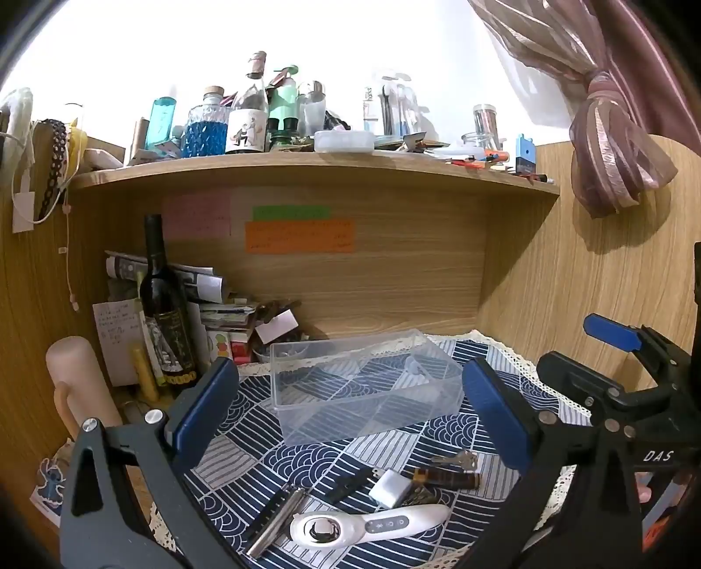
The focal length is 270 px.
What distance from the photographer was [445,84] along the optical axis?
479mm

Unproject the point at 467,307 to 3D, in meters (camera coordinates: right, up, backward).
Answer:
(0.281, -0.059, -0.606)

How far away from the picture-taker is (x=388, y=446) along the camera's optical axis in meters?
0.290

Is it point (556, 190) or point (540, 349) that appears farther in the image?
point (540, 349)

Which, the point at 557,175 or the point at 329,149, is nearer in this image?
the point at 329,149

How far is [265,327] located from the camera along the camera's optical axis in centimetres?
44.7

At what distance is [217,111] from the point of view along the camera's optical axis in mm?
262

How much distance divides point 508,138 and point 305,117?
460 millimetres

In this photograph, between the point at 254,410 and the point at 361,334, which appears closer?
the point at 254,410

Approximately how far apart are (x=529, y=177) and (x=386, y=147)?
0.228 metres

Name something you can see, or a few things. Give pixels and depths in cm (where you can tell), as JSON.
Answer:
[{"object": "wooden shelf", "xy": [307, 169], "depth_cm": 29.0}, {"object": "blue patterned cloth", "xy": [272, 442], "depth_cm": 28.8}, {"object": "white charger plug", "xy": [390, 486], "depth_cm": 20.5}, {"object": "pink cylinder", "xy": [79, 385]}, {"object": "tied curtain", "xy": [614, 145]}, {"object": "dark wine bottle", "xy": [167, 307], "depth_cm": 29.7}]

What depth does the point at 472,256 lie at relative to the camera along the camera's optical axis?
57.3 cm

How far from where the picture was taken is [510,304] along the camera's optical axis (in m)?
0.495

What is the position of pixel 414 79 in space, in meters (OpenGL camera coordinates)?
(0.144, 0.457, -0.465)

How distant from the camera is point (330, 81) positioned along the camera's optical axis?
434 millimetres

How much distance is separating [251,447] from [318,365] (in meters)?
0.200

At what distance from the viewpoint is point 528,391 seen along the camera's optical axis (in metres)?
0.369

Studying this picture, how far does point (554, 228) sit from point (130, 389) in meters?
0.794
